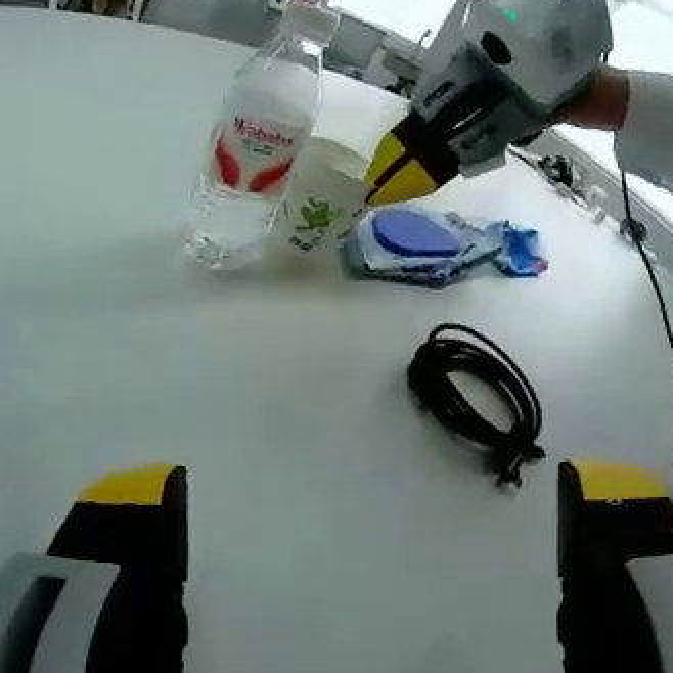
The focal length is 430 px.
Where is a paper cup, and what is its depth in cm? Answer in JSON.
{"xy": [326, 193], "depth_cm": 28.2}
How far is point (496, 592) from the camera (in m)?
0.177
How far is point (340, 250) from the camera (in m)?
0.371
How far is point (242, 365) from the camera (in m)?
0.227
